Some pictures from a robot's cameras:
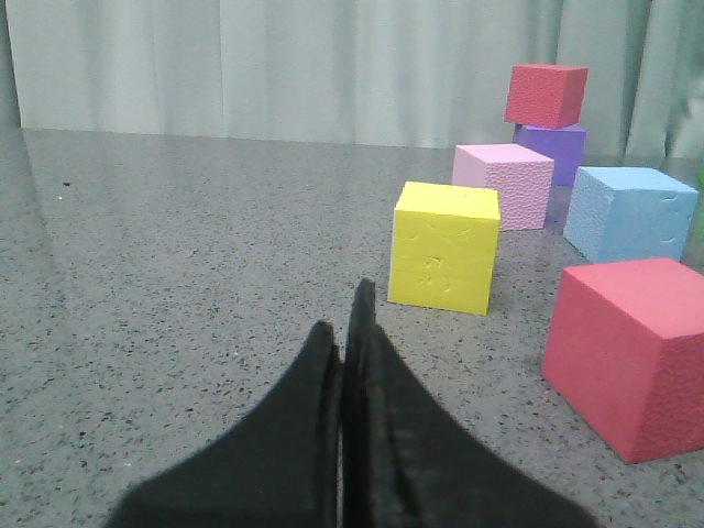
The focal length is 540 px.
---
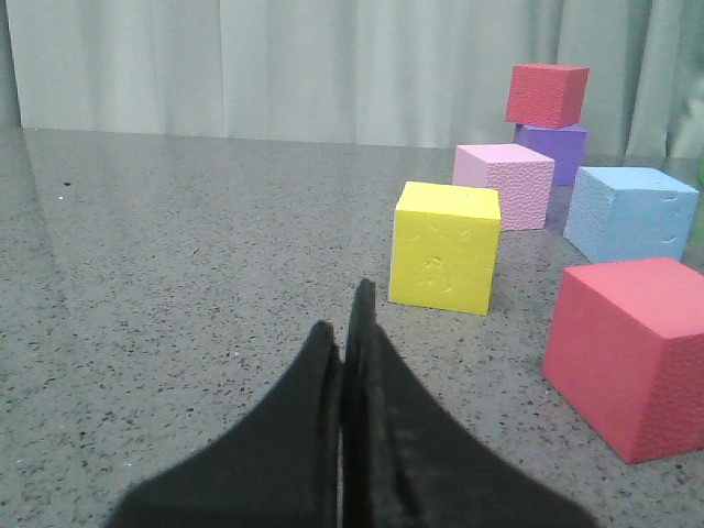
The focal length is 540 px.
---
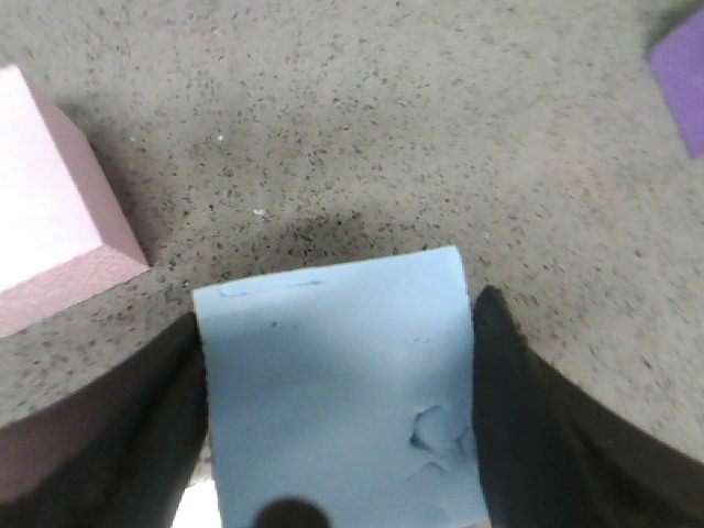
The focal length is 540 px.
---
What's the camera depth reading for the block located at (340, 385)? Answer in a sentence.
The photo places the block located at (340, 385) at a depth of 4.3 inches.
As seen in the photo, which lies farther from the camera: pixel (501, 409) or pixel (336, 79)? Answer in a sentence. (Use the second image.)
Of pixel (501, 409) and pixel (336, 79), the more remote from the camera is pixel (336, 79).
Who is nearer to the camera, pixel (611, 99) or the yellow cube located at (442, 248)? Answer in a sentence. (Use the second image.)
Between the yellow cube located at (442, 248) and pixel (611, 99), the nearer to the camera turns out to be the yellow cube located at (442, 248).
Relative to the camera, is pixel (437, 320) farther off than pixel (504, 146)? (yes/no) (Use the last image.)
No.
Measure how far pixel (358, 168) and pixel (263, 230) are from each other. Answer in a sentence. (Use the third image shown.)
In the real scene, pixel (358, 168) and pixel (263, 230) are separated by 2.0 inches, point to point.
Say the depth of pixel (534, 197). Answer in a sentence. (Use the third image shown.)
The depth of pixel (534, 197) is 9.7 inches.
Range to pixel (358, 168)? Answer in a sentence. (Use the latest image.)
Measured from the camera, pixel (358, 168) is 9.4 inches away.
